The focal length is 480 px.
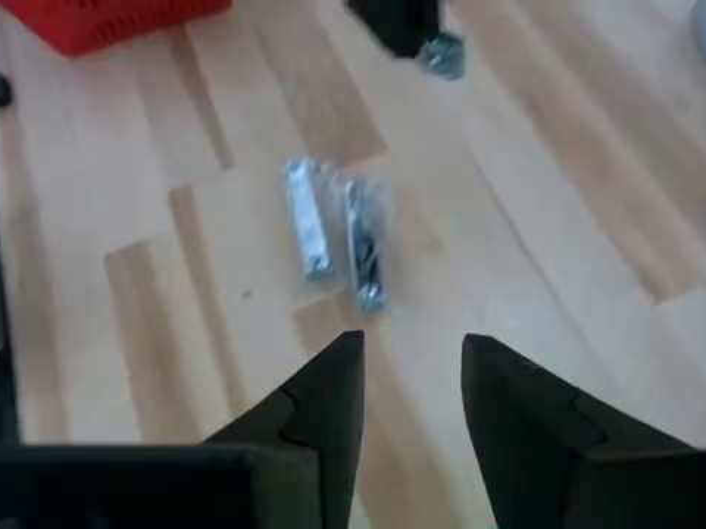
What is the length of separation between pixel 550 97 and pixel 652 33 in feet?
0.310

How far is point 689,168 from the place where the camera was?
272 mm

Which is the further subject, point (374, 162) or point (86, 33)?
point (86, 33)

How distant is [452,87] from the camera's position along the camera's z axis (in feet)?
1.007

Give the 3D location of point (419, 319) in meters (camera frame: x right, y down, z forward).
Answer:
(0.035, 0.029, 0.247)

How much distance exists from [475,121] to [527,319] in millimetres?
130

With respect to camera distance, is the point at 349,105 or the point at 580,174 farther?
the point at 349,105

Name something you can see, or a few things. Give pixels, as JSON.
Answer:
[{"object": "clear-wrapped packet", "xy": [336, 227]}]

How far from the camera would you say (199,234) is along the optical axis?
0.903ft

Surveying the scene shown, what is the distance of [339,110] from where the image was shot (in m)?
0.305

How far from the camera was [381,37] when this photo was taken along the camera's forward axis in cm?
18.5

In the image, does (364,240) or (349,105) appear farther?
(349,105)

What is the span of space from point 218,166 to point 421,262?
0.137 meters

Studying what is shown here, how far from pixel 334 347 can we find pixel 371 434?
0.481ft

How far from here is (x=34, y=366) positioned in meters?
0.250

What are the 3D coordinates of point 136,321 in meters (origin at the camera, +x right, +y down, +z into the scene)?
(-0.115, 0.030, 0.257)

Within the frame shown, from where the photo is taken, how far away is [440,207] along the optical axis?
272 millimetres

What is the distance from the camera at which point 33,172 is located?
0.985 ft
